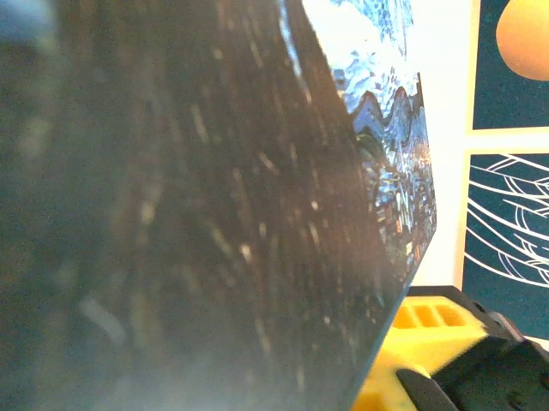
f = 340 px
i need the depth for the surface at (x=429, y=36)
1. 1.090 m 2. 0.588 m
2

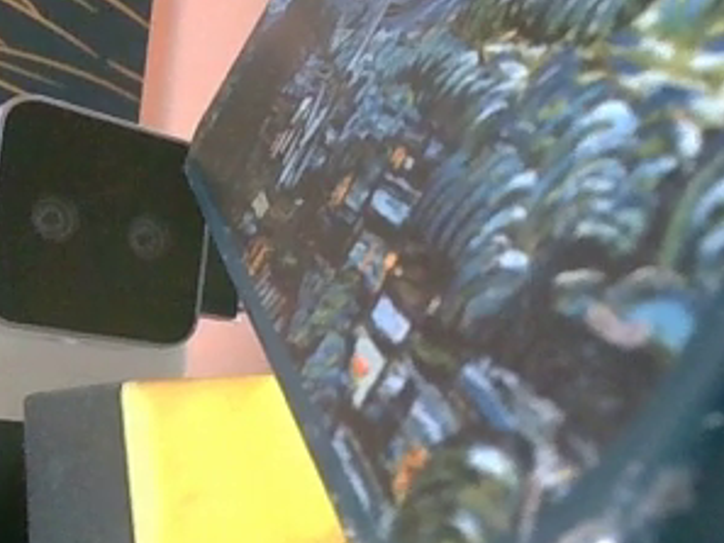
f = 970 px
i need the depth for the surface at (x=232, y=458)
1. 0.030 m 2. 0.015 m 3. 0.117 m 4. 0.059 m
3

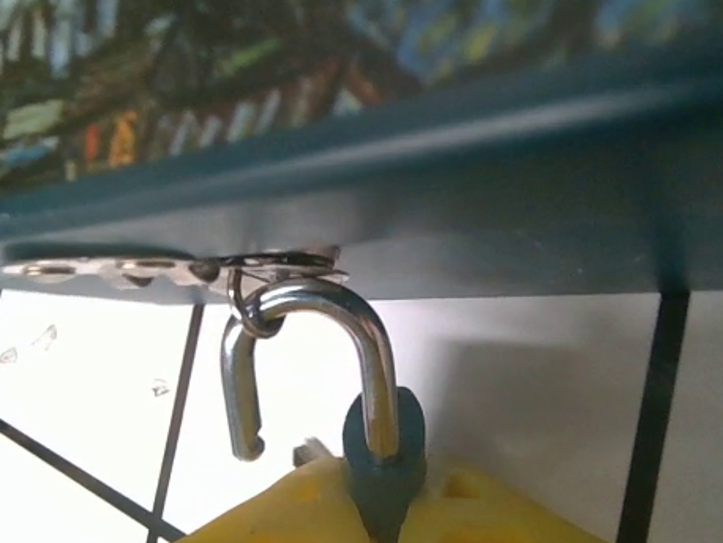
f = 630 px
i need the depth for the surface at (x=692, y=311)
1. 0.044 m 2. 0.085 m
2

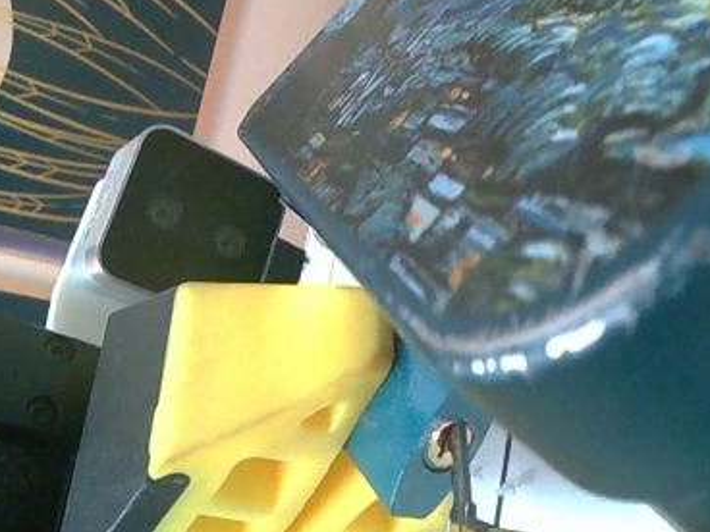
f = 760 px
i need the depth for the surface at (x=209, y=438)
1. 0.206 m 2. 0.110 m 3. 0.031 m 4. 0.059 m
2

